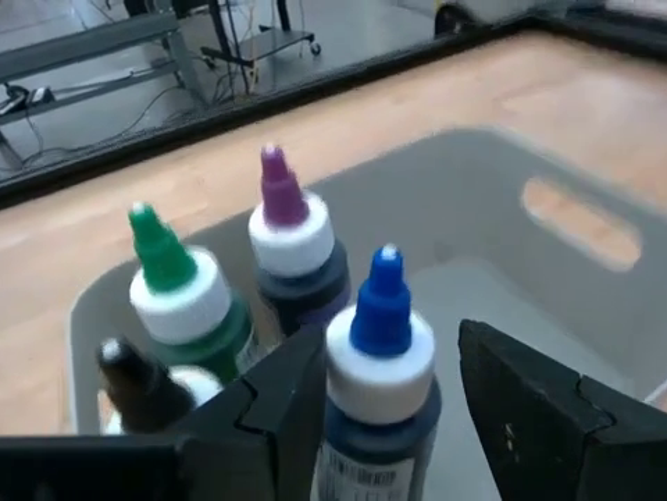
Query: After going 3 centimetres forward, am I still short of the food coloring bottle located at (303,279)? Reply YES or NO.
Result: YES.
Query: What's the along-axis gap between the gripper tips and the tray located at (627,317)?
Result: I'd say 65 millimetres.
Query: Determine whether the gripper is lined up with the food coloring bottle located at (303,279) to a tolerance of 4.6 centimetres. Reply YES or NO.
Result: YES.
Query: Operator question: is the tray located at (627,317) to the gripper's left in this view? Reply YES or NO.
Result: NO.
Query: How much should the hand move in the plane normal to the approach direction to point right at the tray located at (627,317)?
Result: It's 102 millimetres to the right and 30 millimetres down.
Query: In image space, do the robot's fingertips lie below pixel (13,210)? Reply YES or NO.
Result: YES.
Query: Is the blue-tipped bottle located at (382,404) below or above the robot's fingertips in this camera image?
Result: The blue-tipped bottle located at (382,404) appears below the robot's fingertips in the camera image.
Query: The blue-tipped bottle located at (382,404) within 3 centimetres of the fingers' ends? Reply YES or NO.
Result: YES.
